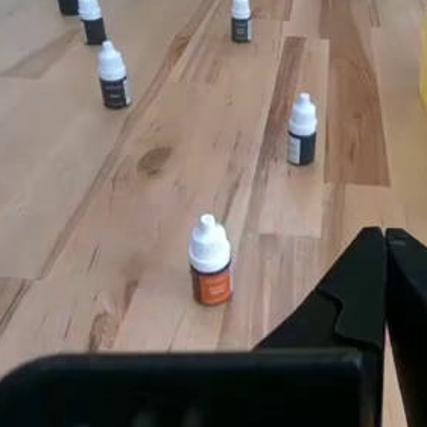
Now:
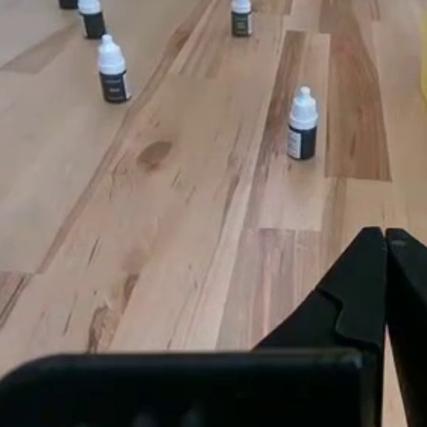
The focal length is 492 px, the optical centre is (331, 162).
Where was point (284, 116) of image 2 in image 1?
[284, 122]
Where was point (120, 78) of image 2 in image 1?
[121, 84]
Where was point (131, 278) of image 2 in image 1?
[131, 284]
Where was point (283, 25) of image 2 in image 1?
[282, 30]
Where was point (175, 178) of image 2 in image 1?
[175, 184]
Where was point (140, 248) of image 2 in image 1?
[140, 254]
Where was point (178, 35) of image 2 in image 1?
[178, 41]
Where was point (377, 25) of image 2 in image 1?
[376, 30]
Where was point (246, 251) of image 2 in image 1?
[246, 257]
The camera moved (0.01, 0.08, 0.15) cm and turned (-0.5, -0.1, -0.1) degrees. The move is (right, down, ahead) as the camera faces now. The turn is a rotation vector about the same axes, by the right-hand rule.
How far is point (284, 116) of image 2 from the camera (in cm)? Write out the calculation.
Same point in image 1: (284, 122)
Lens distortion: small
Corrected for the turn = (284, 122) rotated by (0.5, 0.1, 0.1) degrees = (285, 118)
Parallax in y = 118 − 116 = 2 px, too small to triangulate
Depth ≈ 37.6 cm
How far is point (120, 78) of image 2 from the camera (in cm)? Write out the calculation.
Same point in image 1: (121, 84)
Lens distortion: small
Corrected for the turn = (121, 84) rotated by (0.5, 0.1, 0.1) degrees = (122, 79)
Parallax in x = 122 − 120 = 2 px, too small to triangulate
Depth ≈ 36.0 cm
